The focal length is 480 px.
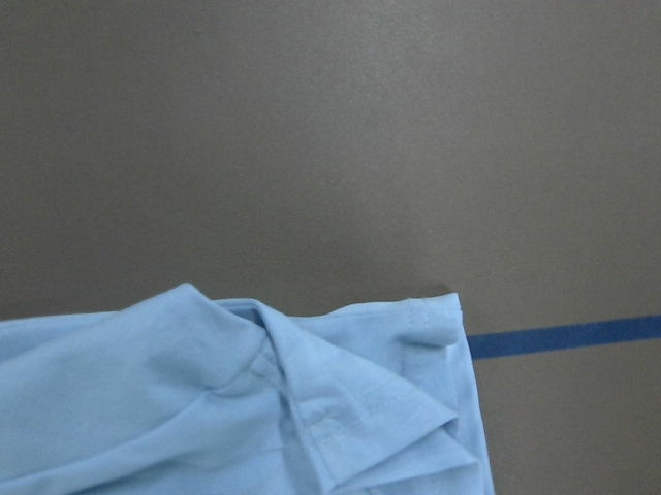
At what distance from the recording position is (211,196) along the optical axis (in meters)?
0.190

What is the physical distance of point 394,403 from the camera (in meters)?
0.180

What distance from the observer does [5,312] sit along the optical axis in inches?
6.99

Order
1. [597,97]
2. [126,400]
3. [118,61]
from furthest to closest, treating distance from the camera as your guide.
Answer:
1. [597,97]
2. [118,61]
3. [126,400]

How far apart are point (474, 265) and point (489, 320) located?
0.075 ft

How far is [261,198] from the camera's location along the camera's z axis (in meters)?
0.191

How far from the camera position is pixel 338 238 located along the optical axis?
0.192m

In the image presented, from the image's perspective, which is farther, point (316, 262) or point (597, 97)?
point (597, 97)

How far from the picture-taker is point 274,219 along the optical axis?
0.190m

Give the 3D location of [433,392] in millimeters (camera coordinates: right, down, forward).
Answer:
(40, 57, 187)

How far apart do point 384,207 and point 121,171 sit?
10.5 cm

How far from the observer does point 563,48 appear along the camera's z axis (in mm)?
212

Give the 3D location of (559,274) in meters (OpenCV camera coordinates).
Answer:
(0.096, 0.012, 0.201)

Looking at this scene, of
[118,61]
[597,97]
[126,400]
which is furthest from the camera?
[597,97]

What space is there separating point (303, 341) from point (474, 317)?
70 millimetres

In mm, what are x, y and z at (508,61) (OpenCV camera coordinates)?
(76, -80, 206)

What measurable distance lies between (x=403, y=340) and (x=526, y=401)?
0.059 m

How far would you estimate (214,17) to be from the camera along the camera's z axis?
0.195 m

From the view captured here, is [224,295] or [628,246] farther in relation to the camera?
[628,246]

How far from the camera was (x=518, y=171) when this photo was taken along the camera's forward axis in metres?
0.201

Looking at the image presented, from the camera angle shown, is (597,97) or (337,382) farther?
(597,97)

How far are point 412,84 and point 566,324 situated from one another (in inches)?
4.70

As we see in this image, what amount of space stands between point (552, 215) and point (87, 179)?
0.623 ft
